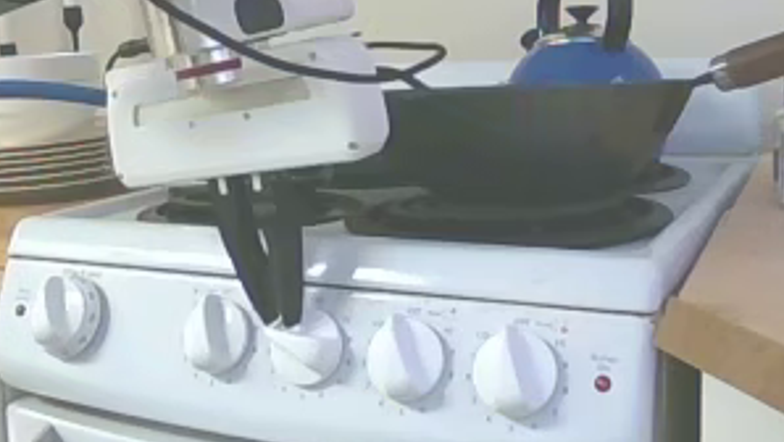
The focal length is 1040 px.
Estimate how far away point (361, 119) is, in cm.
58.9
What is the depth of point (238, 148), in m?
0.637
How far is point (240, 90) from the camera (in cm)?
63.1
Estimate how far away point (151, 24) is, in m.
0.626
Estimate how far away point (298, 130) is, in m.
0.610
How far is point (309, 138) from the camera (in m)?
0.607
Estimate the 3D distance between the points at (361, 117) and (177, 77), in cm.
12.8
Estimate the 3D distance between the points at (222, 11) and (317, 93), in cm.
7.2
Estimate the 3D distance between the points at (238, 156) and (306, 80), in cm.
7.1
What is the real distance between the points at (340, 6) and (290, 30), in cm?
4.1
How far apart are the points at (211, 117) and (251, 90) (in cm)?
3.5
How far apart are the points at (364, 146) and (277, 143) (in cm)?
5.7
